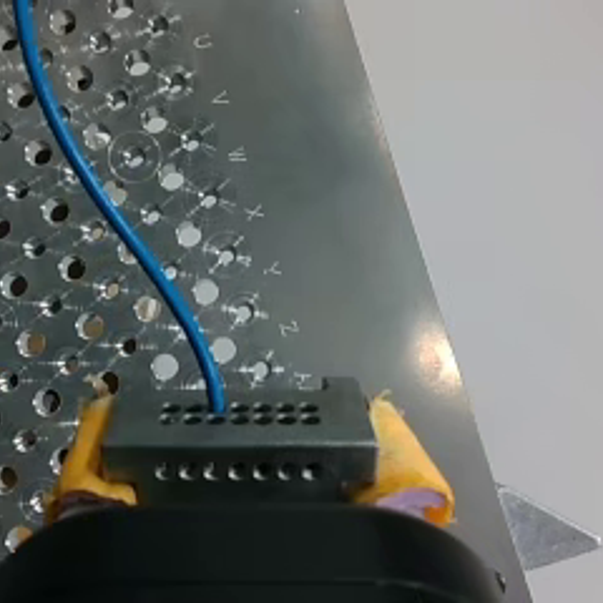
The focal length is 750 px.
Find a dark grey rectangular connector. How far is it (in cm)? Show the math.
Position in the image: (285, 450)
Edge pixels: (103, 454), (372, 437)
Size in the image = √((372 − 103)² + (454 − 437)²) = 270 px
Physical size ≈ 3.8 cm
Distance = focal length × physical size / size in the image = 750 × 3.8 / 270 = 10.6 cm
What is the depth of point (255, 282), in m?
0.25
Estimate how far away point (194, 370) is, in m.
0.25
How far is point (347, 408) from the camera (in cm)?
11.6
